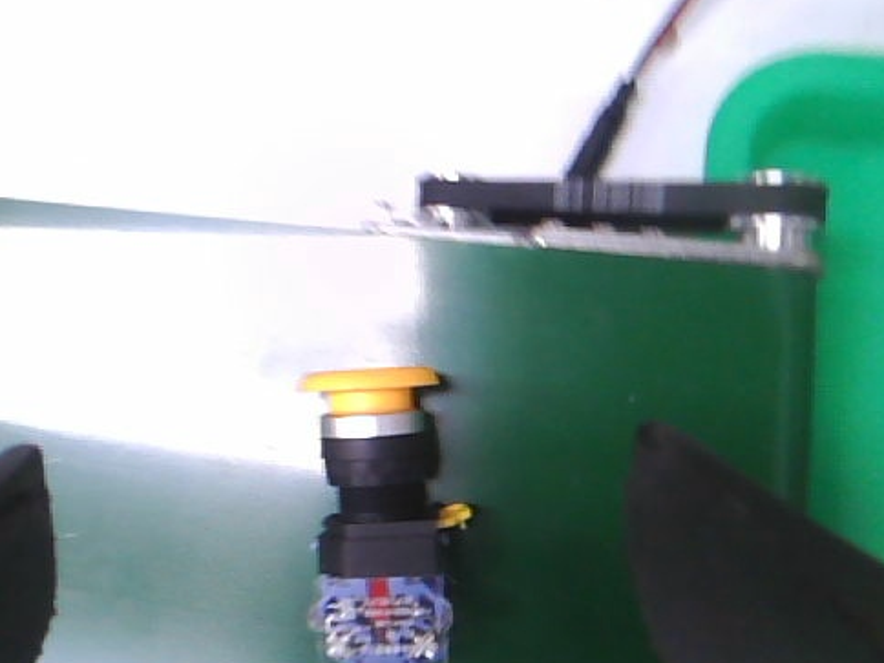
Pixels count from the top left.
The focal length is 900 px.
- fingertips—the green tray at 830,115 distance in meters? Just the number.
= 0.257
